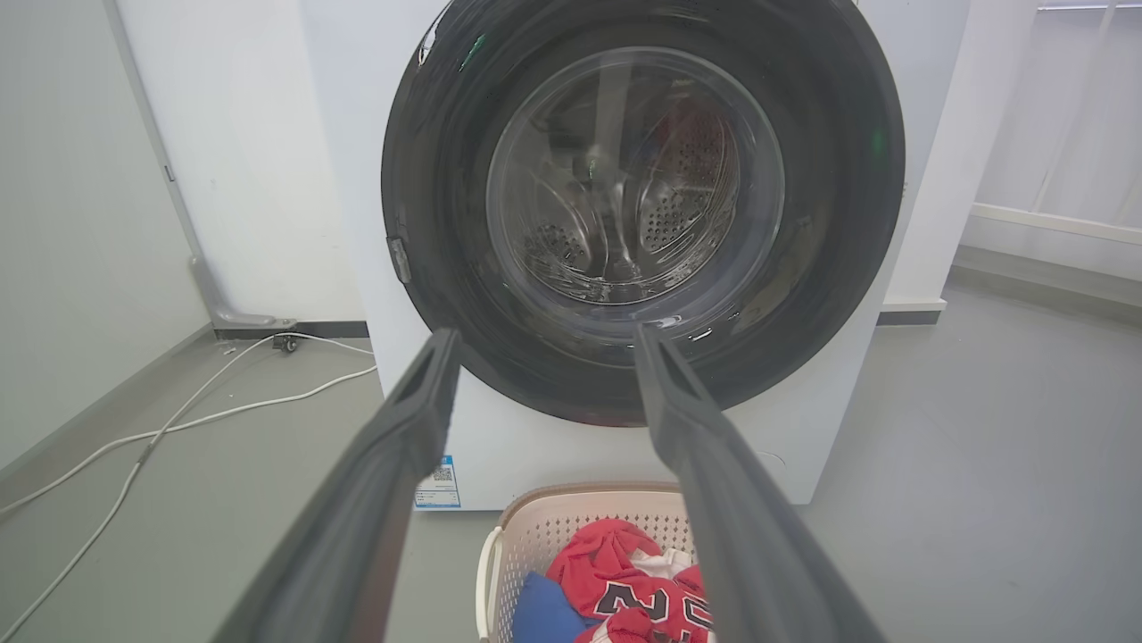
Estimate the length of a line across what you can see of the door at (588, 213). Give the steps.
Actual span ≈ 48.7 cm
Endpoints: (383, 213), (897, 213)
Span in the image = 897 − 383 = 514 px
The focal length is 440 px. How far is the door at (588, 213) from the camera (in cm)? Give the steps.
Depth = focal length × actual span / span in the image = 440 × 48.7 / 514 = 41.7 cm
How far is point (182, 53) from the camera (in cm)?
87.4
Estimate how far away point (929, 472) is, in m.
0.741
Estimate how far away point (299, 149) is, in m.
0.969
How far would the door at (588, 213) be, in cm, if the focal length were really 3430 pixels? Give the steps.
Depth = focal length × actual span / span in the image = 3430 × 48.7 / 514 = 325.0 cm
